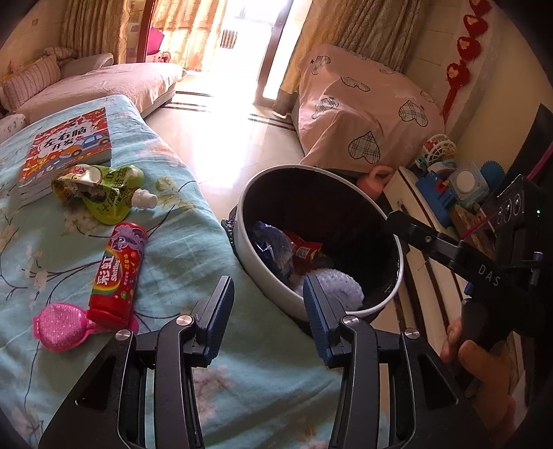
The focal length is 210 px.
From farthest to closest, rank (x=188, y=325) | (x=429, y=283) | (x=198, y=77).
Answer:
(x=198, y=77) → (x=429, y=283) → (x=188, y=325)

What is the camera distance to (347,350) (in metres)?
0.066

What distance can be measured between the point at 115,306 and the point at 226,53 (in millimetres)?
3525

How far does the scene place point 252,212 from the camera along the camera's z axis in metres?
0.234

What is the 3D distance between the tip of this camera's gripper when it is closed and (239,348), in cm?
6.1

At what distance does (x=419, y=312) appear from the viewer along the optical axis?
72.4cm

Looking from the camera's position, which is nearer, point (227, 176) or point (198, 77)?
point (227, 176)

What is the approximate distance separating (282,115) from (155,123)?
1.155 metres

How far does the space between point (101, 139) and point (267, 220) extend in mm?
274

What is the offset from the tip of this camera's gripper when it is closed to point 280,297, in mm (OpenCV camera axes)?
(12, 21, 31)

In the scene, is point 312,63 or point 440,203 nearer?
point 440,203

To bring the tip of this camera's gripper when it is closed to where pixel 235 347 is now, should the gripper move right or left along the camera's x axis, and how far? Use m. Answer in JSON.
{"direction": "left", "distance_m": 0.022}

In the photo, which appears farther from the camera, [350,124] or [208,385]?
[350,124]

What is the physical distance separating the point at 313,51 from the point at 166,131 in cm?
133.6

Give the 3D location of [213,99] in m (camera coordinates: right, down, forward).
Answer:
(-0.517, -1.255, 1.800)

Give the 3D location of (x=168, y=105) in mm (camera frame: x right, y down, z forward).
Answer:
(-859, -1068, 1516)

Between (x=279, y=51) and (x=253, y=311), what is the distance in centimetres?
218.9

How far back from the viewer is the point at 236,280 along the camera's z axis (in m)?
0.169

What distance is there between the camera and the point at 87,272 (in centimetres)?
14.1

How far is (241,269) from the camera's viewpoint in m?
0.178

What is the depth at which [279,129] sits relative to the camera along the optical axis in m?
1.645

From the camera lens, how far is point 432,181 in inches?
31.76

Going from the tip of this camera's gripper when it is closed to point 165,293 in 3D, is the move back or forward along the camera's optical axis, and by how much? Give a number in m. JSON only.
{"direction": "forward", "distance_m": 0.024}

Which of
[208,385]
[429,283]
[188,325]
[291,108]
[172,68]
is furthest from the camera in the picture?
[291,108]

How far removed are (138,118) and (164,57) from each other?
3.054 m

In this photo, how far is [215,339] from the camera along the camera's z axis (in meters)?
0.079

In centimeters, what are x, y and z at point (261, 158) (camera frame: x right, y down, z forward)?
(-2.9, -42.6, 127.6)
